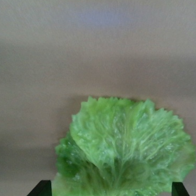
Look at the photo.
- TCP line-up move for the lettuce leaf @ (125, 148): right 1 cm, up 3 cm
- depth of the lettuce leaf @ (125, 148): 16 cm
